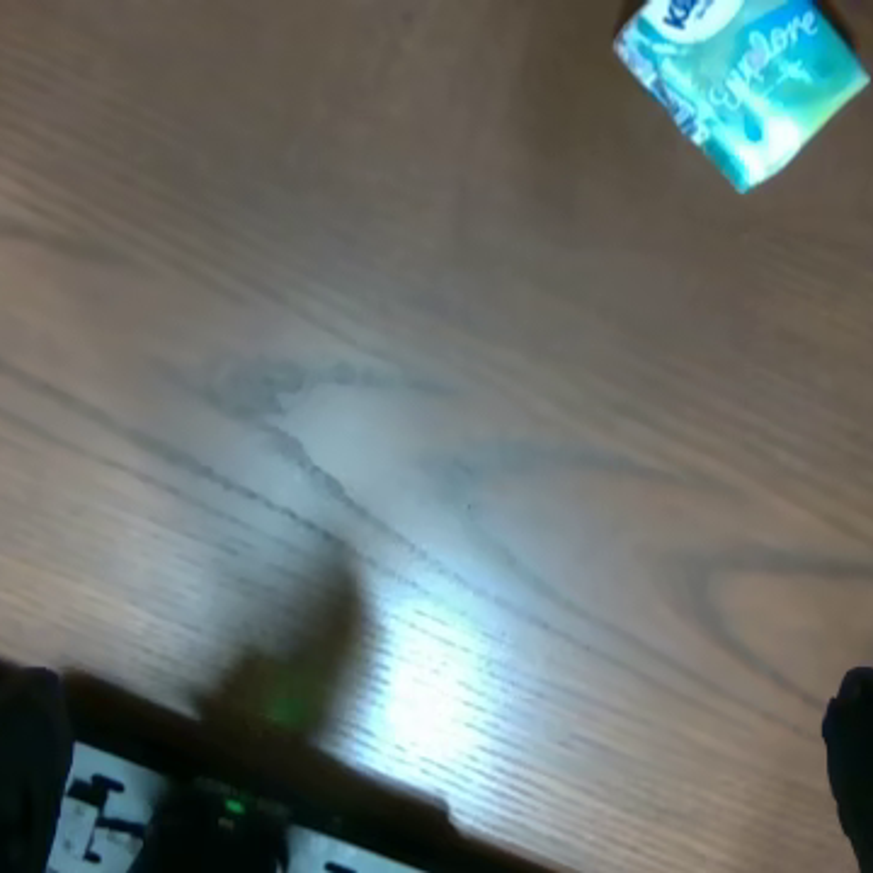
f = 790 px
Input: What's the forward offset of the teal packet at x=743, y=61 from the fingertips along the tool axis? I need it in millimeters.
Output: 227 mm
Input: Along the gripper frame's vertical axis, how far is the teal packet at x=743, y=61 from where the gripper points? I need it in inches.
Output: 2.8 in up
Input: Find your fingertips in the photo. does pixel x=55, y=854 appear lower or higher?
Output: lower
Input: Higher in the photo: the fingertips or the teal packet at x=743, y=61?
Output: the teal packet at x=743, y=61
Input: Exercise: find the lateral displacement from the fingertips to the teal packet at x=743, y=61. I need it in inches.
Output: 4.1 in to the right
